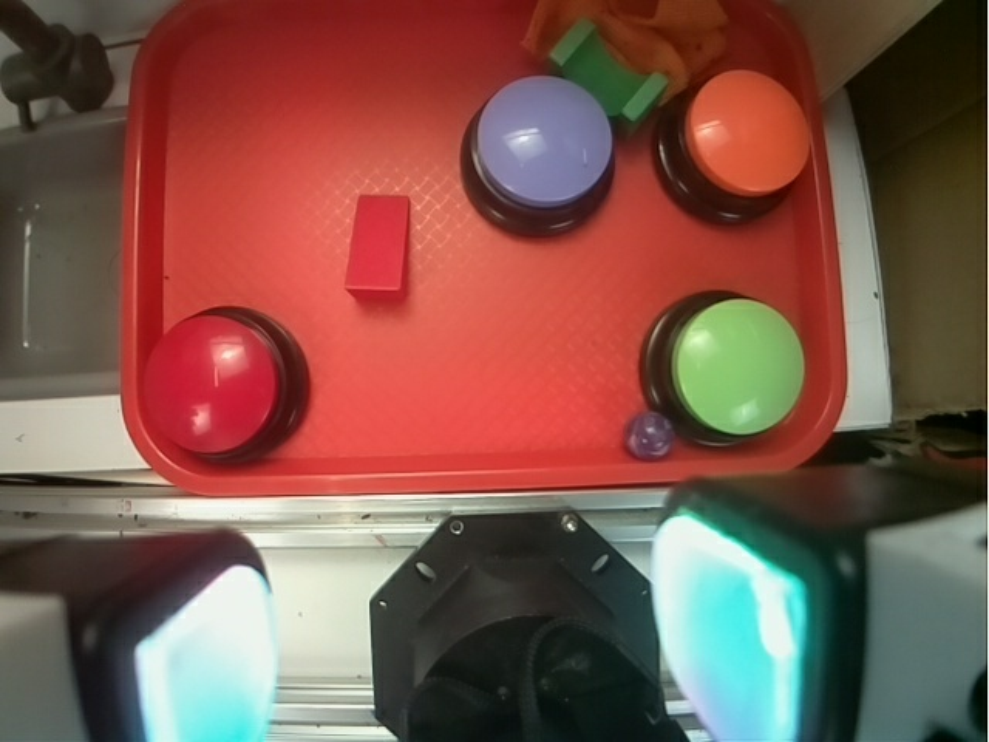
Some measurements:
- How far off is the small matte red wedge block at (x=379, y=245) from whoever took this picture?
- 27.3 centimeters.
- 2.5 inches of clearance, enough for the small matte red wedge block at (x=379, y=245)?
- Yes.
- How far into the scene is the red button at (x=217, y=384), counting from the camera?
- 25.6 centimeters.
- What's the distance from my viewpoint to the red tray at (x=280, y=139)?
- 29.2 centimeters.
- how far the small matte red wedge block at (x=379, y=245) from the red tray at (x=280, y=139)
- 9.4 centimeters.
